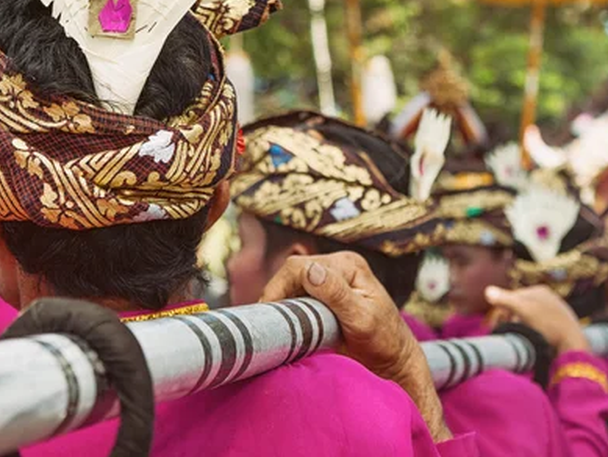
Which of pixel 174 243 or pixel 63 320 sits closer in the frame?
pixel 63 320

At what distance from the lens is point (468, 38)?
15.0 meters

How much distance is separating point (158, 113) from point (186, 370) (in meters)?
0.51

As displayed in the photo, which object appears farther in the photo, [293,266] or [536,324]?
[536,324]

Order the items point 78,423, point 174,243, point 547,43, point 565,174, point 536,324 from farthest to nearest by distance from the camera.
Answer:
point 547,43, point 565,174, point 536,324, point 174,243, point 78,423

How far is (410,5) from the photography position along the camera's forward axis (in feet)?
46.4

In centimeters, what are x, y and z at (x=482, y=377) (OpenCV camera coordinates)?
(39, 33, 302)

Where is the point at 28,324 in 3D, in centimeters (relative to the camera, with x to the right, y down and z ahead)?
(-27, 9, 134)

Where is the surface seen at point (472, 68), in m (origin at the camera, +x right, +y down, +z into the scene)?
(1.80, -1.71, 14.65)

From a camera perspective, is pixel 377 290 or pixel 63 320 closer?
pixel 63 320

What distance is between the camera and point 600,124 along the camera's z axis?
10.1 m

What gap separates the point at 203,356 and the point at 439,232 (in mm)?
1632

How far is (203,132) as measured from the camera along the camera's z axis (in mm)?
1917

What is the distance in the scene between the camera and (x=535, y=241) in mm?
4942

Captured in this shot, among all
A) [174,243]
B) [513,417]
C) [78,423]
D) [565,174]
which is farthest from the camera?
[565,174]

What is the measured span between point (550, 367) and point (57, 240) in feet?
6.22

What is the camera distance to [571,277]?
16.6ft

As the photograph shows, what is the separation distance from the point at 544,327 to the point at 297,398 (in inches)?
67.9

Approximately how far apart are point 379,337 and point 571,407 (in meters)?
1.35

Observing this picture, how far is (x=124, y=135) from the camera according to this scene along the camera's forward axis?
6.06ft

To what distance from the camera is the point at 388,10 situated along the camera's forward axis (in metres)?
13.8

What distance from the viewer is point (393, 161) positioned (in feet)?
10.7

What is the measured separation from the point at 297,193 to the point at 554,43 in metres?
13.7
